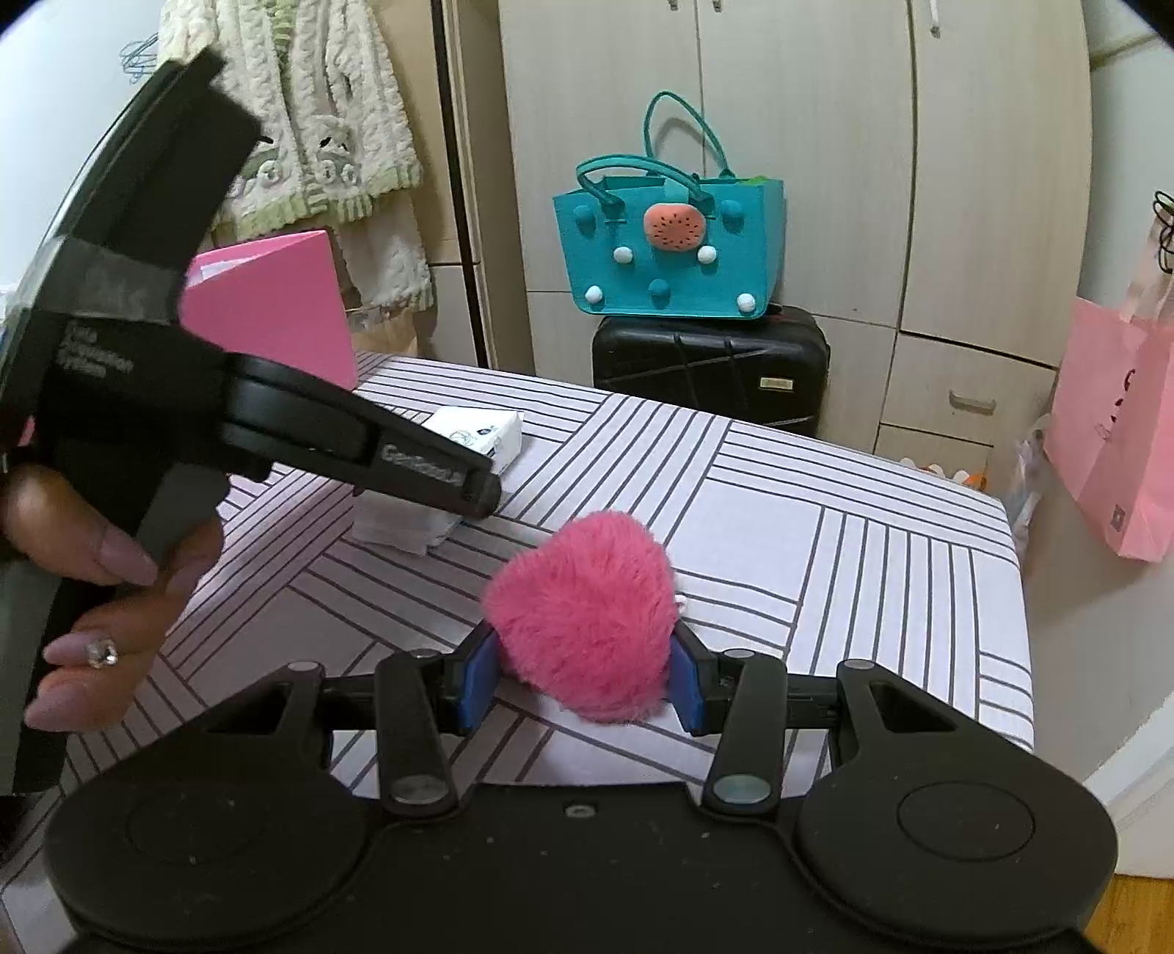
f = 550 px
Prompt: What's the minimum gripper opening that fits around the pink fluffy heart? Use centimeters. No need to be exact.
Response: 5 cm

